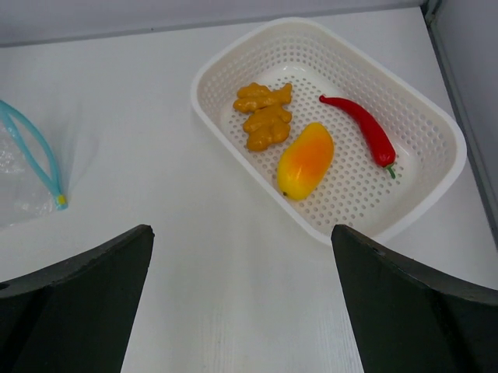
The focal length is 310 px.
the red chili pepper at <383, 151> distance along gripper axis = 24 cm
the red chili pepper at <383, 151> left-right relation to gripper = Right
